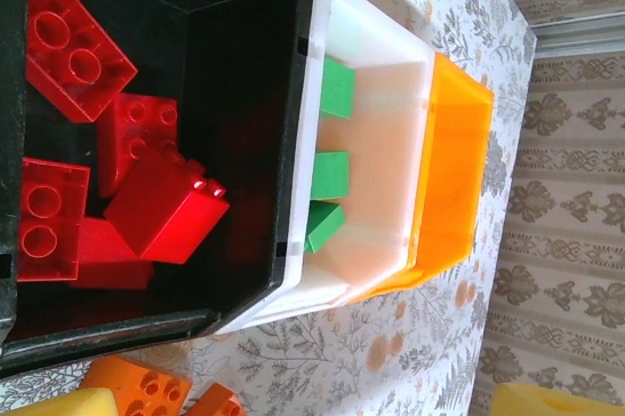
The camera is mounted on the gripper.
Which lies at a smaller distance from the gripper's fingertips, the small green brick at (338, 77) or the orange bin at (459, 110)?
Options: the orange bin | the small green brick
the small green brick
Right or left — which way should the gripper go to back away from the black bin at (214, 37)?
Options: right | left
right
Compared to the orange brick at (150, 396), which way vertically is the small green brick at (338, 77) in the image, down or up?
Options: down | up
up
Alignment check: must the orange brick at (150, 396) move left or right in the picture to be in line with the fixed gripper?
Options: right | left
right
